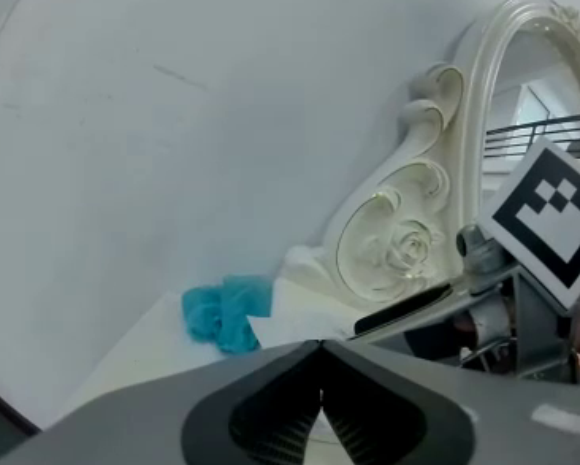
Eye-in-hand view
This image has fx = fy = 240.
Looking through the camera, the surface at [371, 65] is about 26 centimeters away.
The distance between the lens and the surface at [271, 119] is 27 centimeters.
In this image, the depth of the surface at [206, 48] is roughly 25 centimeters.
